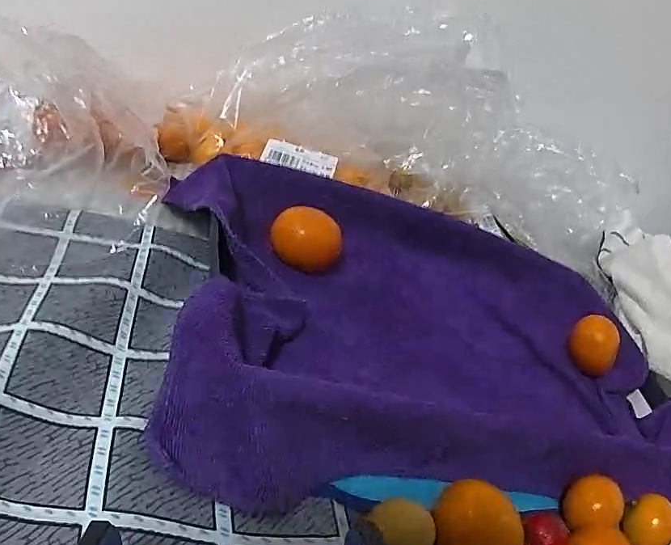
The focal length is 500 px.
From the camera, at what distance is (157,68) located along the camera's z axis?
414mm

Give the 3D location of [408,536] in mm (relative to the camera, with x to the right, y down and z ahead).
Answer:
(27, 84, 147)

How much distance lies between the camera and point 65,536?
111 millimetres

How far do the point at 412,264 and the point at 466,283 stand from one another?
0.04 metres

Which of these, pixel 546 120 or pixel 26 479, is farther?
pixel 546 120

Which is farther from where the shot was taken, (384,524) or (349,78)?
(349,78)

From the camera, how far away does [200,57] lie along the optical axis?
1.373 ft

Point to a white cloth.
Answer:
(662, 306)

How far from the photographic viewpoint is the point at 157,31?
0.40m

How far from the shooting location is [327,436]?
0.16 metres

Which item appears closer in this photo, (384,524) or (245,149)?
(384,524)

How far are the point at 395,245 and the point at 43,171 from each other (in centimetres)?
23.6

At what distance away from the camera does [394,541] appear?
5.71 inches

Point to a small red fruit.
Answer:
(545, 537)

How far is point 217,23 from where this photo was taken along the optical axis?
0.41 meters

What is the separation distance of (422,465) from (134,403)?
110 mm

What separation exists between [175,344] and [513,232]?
13.98 inches

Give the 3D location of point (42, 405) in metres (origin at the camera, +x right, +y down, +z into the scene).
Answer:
(-0.101, 0.043, 0.146)

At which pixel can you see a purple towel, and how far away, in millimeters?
[411, 363], 249 millimeters

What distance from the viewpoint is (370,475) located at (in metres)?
0.17
